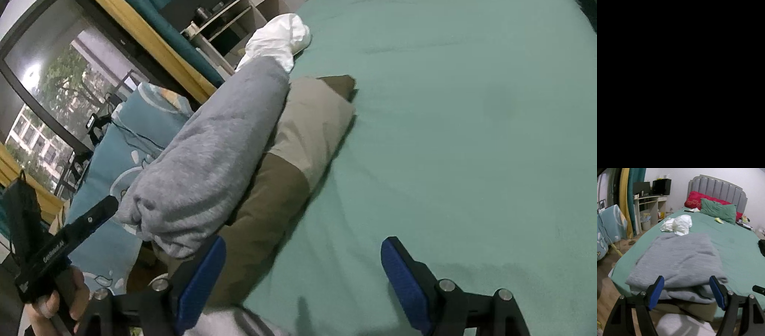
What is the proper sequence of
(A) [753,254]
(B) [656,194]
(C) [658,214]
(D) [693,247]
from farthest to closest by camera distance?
(C) [658,214]
(B) [656,194]
(A) [753,254]
(D) [693,247]

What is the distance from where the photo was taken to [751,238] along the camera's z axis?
28.15 inches

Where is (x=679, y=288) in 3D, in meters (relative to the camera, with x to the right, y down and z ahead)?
(-0.005, 0.078, 0.159)

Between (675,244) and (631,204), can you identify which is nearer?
(675,244)

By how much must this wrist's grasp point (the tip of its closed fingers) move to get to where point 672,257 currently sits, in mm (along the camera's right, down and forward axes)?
(-31, -27, 89)

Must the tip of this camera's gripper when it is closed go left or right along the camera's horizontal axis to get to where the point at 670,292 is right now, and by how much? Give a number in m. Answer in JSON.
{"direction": "left", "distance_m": 0.032}

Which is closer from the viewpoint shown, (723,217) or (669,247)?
(669,247)

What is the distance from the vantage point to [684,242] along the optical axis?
0.918 feet

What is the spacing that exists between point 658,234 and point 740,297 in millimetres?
495

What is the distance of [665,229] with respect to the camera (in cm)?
52.9

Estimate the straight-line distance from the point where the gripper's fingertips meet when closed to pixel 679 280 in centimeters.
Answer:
3.1

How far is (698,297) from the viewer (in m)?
0.14

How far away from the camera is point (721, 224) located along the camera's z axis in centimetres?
83.2

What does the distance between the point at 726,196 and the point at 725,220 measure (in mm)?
990

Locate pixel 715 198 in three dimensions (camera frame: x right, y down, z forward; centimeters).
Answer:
(73.1, -119.1, 133.3)

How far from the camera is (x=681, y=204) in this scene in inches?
71.19

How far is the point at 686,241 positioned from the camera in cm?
28.3

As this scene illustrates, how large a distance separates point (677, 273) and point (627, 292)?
0.639ft

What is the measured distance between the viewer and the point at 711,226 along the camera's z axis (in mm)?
709

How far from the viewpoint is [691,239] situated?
29.2 cm

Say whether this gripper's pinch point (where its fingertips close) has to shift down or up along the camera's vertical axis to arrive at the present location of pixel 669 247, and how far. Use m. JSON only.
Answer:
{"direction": "up", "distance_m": 0.056}

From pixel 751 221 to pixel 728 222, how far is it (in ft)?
4.40

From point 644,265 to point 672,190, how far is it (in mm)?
2148

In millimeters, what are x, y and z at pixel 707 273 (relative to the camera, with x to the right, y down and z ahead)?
(54, 45, 155)

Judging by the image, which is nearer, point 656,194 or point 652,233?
point 652,233

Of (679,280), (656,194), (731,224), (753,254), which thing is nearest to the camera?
(679,280)

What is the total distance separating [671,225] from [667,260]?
1.365 feet
